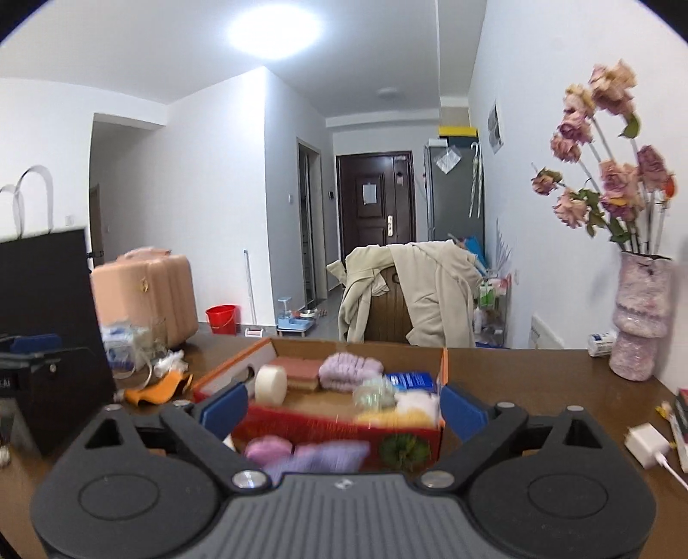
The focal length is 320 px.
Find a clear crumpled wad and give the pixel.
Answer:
(374,394)

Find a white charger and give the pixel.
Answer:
[645,441]

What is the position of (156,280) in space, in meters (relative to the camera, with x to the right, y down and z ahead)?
(-0.434, -0.071, 0.639)

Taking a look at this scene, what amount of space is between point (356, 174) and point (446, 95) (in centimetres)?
194.4

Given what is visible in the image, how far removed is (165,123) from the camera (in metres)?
2.770

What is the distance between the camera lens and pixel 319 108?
3.719m

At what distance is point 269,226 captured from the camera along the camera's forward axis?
2865 mm

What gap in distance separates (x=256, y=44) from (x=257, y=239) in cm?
184.9

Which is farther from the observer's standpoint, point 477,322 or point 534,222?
point 477,322

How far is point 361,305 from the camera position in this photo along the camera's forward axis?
1195mm

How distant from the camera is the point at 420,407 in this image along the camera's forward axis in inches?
14.63

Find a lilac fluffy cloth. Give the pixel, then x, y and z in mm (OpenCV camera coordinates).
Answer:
(351, 371), at (8, 97, 508)

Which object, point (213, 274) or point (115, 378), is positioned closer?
point (115, 378)

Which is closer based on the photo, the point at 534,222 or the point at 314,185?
the point at 534,222

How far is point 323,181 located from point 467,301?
3.649 m

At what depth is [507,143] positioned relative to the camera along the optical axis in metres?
1.597

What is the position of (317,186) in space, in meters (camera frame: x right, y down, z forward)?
(-0.389, -1.664, 4.060)

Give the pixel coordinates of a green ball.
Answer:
(404, 449)

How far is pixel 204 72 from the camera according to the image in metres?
2.229

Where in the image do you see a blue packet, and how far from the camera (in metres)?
(411, 381), 0.486 metres

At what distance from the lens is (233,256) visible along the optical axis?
2.962m

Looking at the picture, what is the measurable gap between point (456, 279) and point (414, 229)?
12.054ft

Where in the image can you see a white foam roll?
[271, 384]
